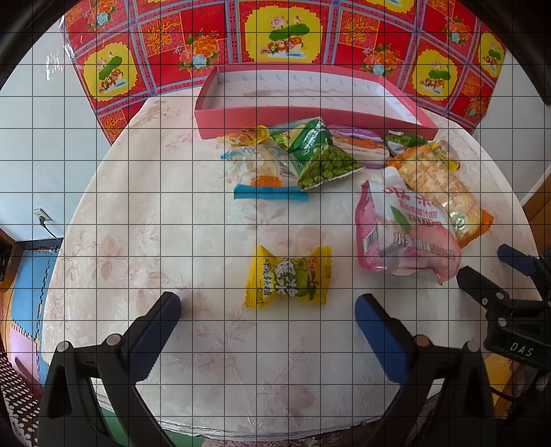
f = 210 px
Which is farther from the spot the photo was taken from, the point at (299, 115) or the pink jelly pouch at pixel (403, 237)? point at (299, 115)
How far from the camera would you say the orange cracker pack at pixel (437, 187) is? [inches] 5
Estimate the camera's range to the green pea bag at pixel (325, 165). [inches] 5
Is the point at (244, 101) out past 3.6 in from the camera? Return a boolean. True
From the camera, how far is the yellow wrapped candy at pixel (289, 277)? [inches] 4
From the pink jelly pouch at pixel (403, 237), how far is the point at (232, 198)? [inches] 5
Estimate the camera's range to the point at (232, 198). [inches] 6
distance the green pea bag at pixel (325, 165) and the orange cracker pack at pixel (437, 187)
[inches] 4
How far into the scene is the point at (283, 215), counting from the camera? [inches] 6
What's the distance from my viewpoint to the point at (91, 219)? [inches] 5
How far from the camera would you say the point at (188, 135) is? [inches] 8
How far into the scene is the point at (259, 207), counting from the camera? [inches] 6
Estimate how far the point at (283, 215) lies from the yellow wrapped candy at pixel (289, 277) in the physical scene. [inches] 2
